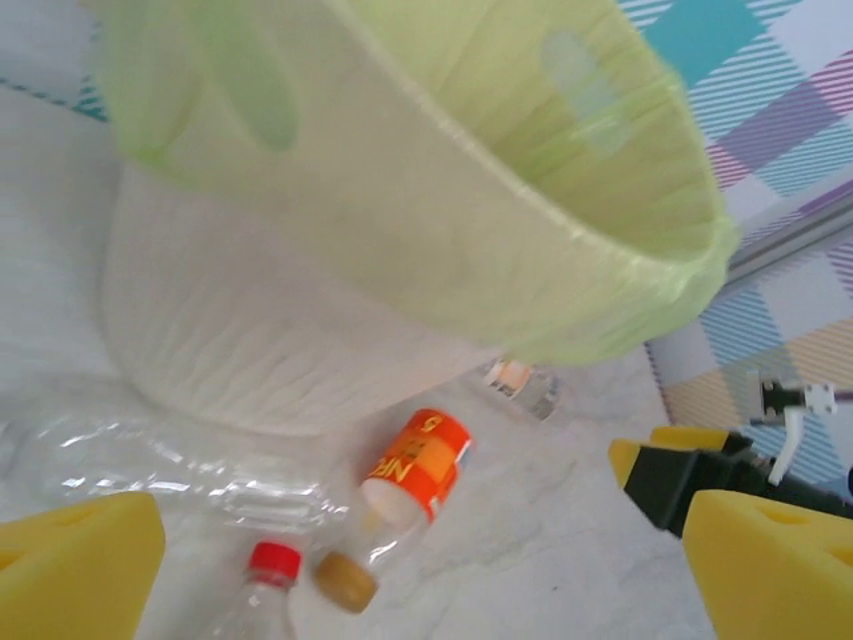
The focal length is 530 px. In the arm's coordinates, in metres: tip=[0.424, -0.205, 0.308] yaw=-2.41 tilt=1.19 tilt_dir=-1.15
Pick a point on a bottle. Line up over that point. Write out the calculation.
Bottle: pixel (409, 483)
Spot straight below the gripper: below the picture
Gap right in the picture ≈ 0.157 m
Gap up in the picture ≈ 0.100 m
Picture right, in the arm's axes = (cos(yaw), sin(yaw)) = (cos(-2.41), sin(-2.41)) = (-0.744, -0.668)
Picture up, in the arm's axes = (-sin(yaw), cos(yaw)) = (0.668, -0.744)
Move = gap right × picture right + gap up × picture up = 0.157 × (-0.744, -0.668) + 0.100 × (0.668, -0.744) = (-0.050, -0.179) m
Target = tip + move = (0.424, -0.205) + (-0.050, -0.179) = (0.374, -0.384) m
Length of the move = √((-0.050)² + (-0.179)²) = 0.186 m
Lined up to begin with (within 0.02 m)? 0.186 ≥ 0.02, so no
